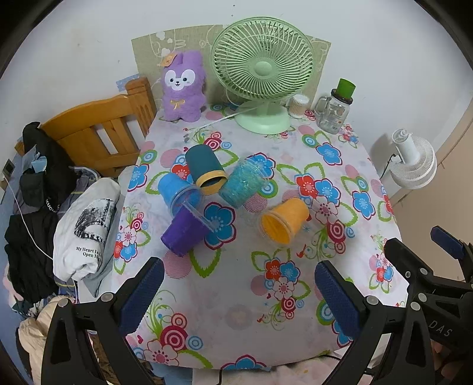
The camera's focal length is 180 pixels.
Would sliding the purple cup seen at (185, 232) a little leftward in the image bring it nearer to the orange cup seen at (284, 221)?
no
One statement says the green lid is right of the image centre; another says it is left. Which should be rejected, the second or the first?
the second
If you scatter-plot the objects' pixel coordinates on matplotlib's default y-up axes without inverting them, which of the purple plush toy or the teal glitter cup seen at (244, 185) is plotted higher?
the teal glitter cup
Which way, left or right in the camera's view, would the purple cup seen at (185, 232) move if kicked on the side turned away from the green fan?
right
Suppose something hits the purple plush toy on the side opposite the green fan. Does the purple plush toy move left or right in the image?
right
Measured horizontally, which is nearer the left border of the photo: the orange cup seen at (284, 221) or the purple plush toy?
the purple plush toy
